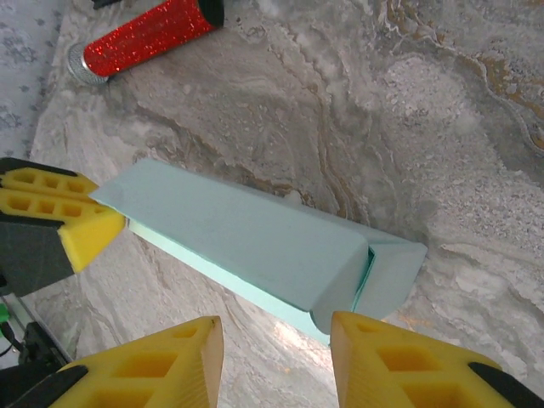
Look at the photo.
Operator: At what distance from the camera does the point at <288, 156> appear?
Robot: 267 millimetres
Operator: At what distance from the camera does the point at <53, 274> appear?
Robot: 183 millimetres
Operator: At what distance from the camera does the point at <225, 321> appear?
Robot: 288 millimetres
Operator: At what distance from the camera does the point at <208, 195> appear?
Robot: 167 millimetres
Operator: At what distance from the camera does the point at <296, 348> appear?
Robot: 247 millimetres
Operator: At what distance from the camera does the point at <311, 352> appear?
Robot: 240 millimetres
